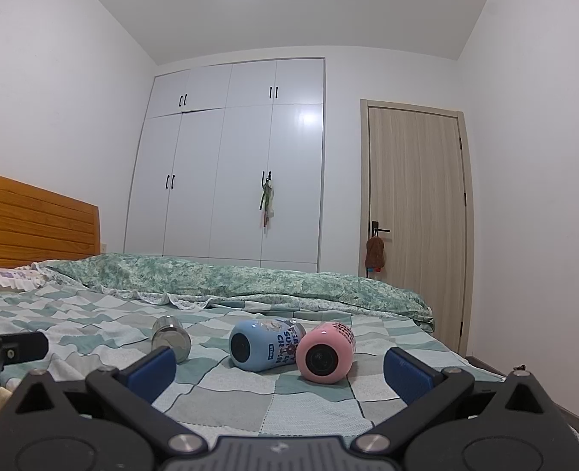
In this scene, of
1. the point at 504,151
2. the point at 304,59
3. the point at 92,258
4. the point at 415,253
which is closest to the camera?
the point at 92,258

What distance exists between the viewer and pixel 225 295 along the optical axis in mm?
1150

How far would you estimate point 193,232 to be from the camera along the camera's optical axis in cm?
247.0

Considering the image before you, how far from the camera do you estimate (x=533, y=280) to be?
54.62 inches

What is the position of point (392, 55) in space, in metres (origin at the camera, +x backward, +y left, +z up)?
(-2.486, -0.934, 1.675)

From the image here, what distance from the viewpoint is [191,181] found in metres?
2.539

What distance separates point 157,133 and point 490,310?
3.080 metres

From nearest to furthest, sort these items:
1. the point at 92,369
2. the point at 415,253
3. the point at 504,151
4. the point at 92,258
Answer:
the point at 92,369 < the point at 92,258 < the point at 504,151 < the point at 415,253

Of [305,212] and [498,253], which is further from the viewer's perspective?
[305,212]

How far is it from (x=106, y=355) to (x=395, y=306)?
947 mm

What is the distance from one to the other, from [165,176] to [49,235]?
1.185 metres

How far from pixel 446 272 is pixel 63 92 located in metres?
3.070

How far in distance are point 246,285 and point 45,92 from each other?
73.78 inches

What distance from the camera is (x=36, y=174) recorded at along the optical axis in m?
1.530

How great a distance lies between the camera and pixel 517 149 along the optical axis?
156.9 cm

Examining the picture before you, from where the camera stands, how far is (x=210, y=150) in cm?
255.2

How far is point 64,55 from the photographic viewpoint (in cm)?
156.4

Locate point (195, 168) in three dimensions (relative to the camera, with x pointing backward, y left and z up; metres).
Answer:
(-2.550, 0.778, 0.574)

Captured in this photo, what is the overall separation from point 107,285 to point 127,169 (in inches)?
66.16

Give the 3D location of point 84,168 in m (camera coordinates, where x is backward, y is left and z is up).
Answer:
(-2.000, 1.521, 0.547)

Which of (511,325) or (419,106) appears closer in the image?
(511,325)

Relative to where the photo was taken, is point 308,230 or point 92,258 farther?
point 308,230

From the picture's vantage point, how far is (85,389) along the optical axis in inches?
2.86
